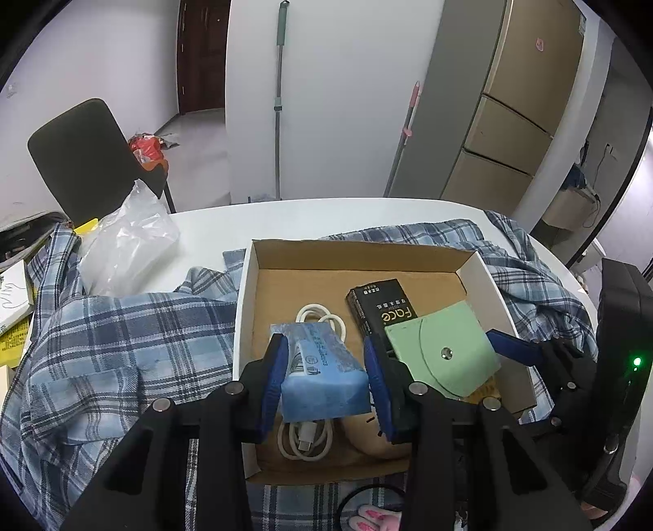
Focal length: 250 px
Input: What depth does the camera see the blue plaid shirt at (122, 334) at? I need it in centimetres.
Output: The camera is 13 cm from the blue plaid shirt at (122, 334).
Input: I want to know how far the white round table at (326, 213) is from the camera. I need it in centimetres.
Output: Depth: 32 cm.
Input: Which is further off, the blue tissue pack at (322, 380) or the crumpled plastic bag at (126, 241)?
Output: The crumpled plastic bag is further.
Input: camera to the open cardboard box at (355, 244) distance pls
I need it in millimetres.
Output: Looks like 221 mm.
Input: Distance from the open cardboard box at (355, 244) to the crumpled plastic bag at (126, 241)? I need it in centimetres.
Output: Straight line: 22 cm.
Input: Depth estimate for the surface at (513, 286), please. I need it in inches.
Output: Approximately 10 in.
